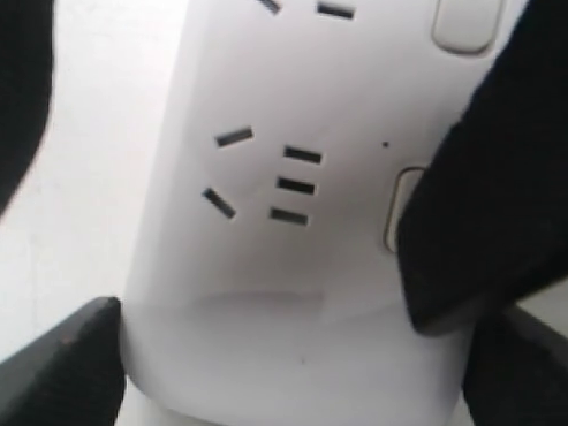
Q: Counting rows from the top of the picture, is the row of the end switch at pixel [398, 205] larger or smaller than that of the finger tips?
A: Smaller.
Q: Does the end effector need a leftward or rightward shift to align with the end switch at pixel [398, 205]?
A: Right.
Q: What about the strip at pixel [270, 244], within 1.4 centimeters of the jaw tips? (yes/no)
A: No.
